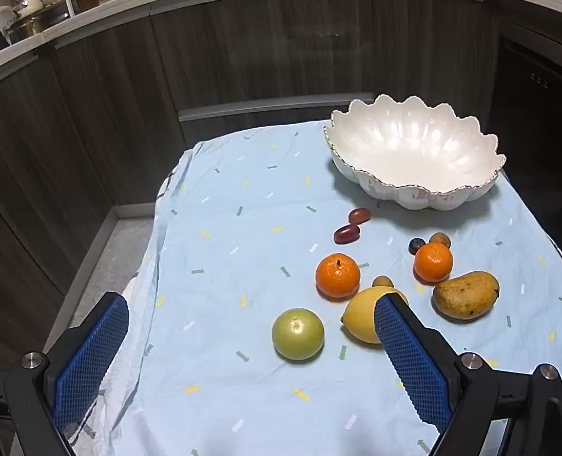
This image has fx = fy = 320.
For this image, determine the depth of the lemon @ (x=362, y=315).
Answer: Approx. 26.4 cm
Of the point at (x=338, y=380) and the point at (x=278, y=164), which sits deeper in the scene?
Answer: The point at (x=278, y=164)
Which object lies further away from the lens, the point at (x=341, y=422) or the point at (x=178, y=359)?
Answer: The point at (x=178, y=359)
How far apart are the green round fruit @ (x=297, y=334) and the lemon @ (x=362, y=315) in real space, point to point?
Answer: Approx. 5.8 cm
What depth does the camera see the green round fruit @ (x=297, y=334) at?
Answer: Approx. 26.1 cm
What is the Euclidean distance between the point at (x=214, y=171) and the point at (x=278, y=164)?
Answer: Approx. 10.7 cm
